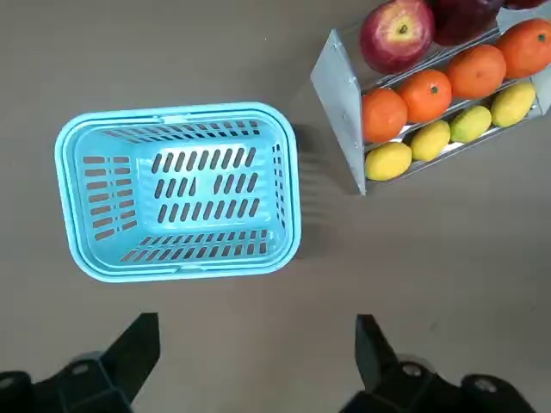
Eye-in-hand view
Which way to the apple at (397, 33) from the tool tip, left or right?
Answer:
right
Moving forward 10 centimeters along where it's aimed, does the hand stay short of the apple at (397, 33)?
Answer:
Yes
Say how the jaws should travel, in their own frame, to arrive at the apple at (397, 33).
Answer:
13.2 centimeters to the right, 21.2 centimeters up, 22.6 centimeters forward
